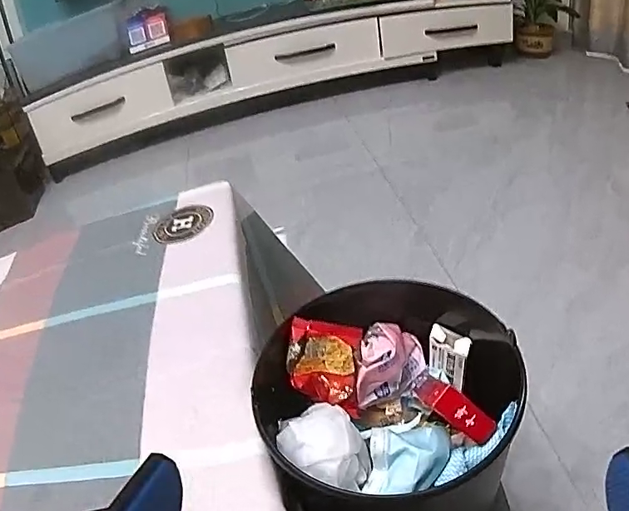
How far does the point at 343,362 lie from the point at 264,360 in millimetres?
75

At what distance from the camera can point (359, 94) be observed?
6.616 ft

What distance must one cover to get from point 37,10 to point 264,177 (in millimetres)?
1363

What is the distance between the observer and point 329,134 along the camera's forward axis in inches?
69.58

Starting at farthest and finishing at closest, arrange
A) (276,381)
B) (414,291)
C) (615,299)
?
(615,299)
(414,291)
(276,381)

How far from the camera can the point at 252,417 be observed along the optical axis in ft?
1.29

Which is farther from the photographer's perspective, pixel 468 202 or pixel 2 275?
pixel 468 202

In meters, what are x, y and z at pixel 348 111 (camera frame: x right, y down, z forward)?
(0.116, -0.550, 1.902)

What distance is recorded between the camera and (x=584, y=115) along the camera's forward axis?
1.65m

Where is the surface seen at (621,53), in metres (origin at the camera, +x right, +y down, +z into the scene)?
(1.432, -1.035, 2.031)

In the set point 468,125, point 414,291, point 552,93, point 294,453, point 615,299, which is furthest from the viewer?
point 552,93

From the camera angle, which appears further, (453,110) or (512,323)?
(453,110)

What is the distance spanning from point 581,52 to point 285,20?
152.8cm

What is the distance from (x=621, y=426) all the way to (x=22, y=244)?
187.5 cm

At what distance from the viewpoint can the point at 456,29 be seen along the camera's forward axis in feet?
6.36

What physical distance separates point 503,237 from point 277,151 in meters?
0.86

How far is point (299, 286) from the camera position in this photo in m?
0.80

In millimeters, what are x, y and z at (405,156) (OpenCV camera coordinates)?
(276, -313, 1563)

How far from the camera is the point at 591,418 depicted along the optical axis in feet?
2.44

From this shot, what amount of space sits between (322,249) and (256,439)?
895 mm

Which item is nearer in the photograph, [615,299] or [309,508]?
[309,508]

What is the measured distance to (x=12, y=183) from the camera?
1.70 meters

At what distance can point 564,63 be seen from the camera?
82.87 inches
